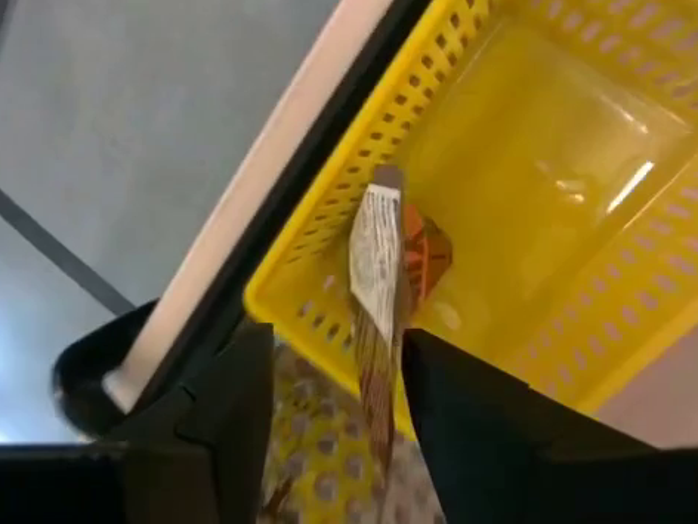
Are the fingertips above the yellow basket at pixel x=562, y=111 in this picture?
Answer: No.
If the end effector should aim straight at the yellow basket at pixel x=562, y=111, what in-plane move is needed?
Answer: That's 9.0 centimeters to the right and 4.7 centimeters up.
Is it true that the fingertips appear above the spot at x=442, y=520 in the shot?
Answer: Yes.
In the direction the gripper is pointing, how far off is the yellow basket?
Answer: Estimated 9.1 centimeters.
